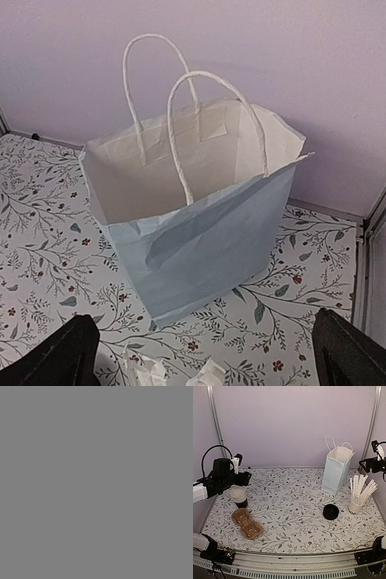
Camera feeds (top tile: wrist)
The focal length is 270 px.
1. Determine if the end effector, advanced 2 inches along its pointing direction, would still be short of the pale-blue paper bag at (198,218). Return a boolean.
True
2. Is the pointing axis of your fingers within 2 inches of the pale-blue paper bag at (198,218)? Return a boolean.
True
